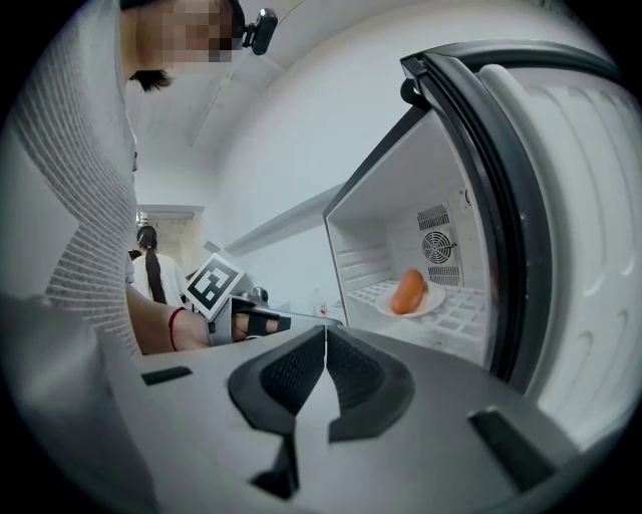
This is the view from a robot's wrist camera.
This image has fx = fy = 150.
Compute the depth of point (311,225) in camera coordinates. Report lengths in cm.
Around 112.9 centimeters.
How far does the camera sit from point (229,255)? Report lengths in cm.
Around 200.0 centimeters.
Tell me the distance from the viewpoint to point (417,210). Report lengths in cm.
Around 35.9 centimeters.
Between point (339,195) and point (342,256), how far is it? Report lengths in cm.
Around 18.4 centimeters.
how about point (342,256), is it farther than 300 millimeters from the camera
Yes.
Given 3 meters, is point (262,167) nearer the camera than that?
Yes.
